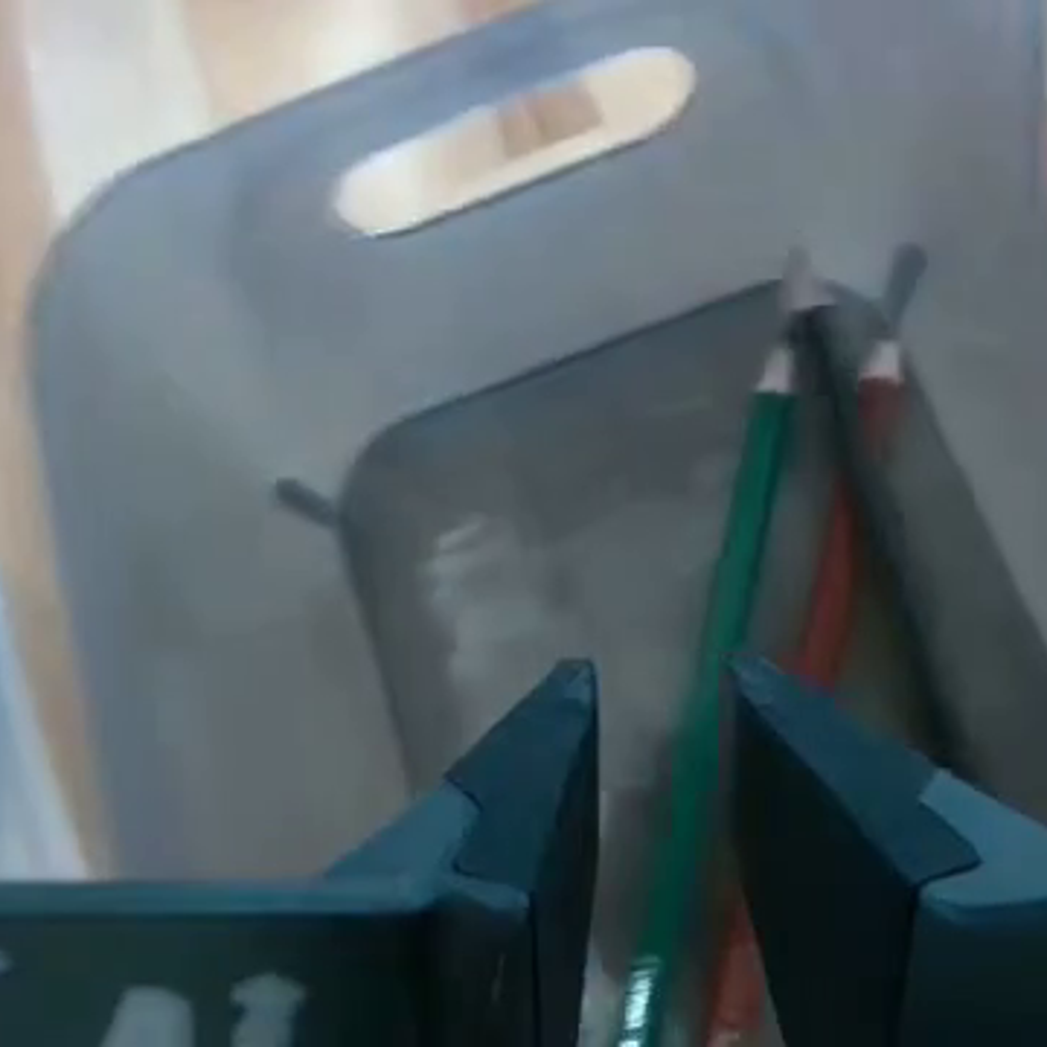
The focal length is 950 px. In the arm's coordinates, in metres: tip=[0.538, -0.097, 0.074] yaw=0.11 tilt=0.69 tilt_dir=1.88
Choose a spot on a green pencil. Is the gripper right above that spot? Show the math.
Green pencil: at (676, 888)
Where the gripper would land: (684, 758)
Error right in the image ≈ -0.003 m
Error up in the image ≈ -0.023 m
Image right, in the arm's axes = (cos(yaw), sin(yaw)) = (cos(0.11), sin(0.11)) = (0.994, 0.110)
Image up, in the arm's axes = (-sin(yaw), cos(yaw)) = (-0.110, 0.994)
Move = error right * image right + error up * image up = -0.003 * (0.994, 0.110) + (-0.023) * (-0.110, 0.994) = (0.000, -0.023) m
Goal = tip + move = (0.538, -0.097) + (0.000, -0.023) = (0.538, -0.120) m
Length of the move = sqrt(0.000^2 + (-0.023)^2) = 0.023 m
Lined up (within 0.02 m)? 0.023 >= 0.02, so no
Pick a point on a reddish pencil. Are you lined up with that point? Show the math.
Reddish pencil: at (725, 1001)
Where the gripper would land: (684, 758)
Error right in the image ≈ 0.005 m
Error up in the image ≈ -0.042 m
Image right, in the arm's axes = (cos(yaw), sin(yaw)) = (cos(0.11), sin(0.11)) = (0.994, 0.110)
Image up, in the arm's axes = (-sin(yaw), cos(yaw)) = (-0.110, 0.994)
Move = error right * image right + error up * image up = 0.005 * (0.994, 0.110) + (-0.042) * (-0.110, 0.994) = (0.010, -0.041) m
Goal = tip + move = (0.538, -0.097) + (0.010, -0.041) = (0.548, -0.138) m
Length of the move = sqrt(0.010^2 + (-0.041)^2) = 0.042 m
Lined up (within 0.02 m)? 0.042 >= 0.02, so no
